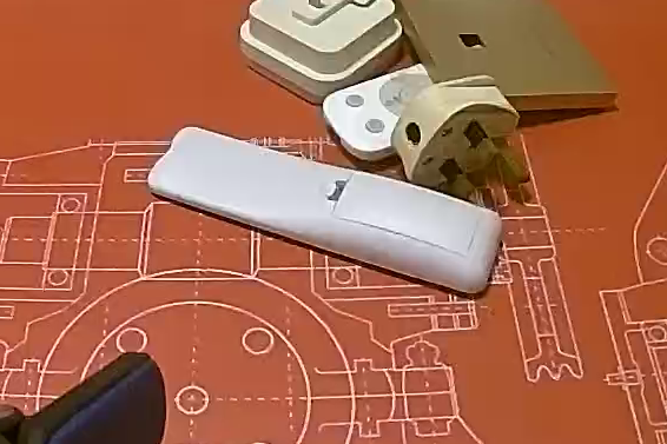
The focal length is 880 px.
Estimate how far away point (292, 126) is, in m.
0.396
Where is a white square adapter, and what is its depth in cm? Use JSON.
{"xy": [319, 34], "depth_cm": 40.0}
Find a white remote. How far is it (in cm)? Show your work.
Pixel: (323, 206)
Opposite edges: (161, 154), (497, 258)
Size in the image = √((497 - 161)² + (258 - 154)²) = 352 px
Actual size ≈ 14.7 cm
Depth = focal length × actual size / size in the image = 880 × 14.7 / 352 = 36.8 cm
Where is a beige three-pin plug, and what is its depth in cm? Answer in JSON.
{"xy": [457, 143], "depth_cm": 36.1}
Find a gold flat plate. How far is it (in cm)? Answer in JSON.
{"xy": [508, 51], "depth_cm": 42.2}
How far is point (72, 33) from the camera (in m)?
0.426
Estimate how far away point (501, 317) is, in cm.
33.7
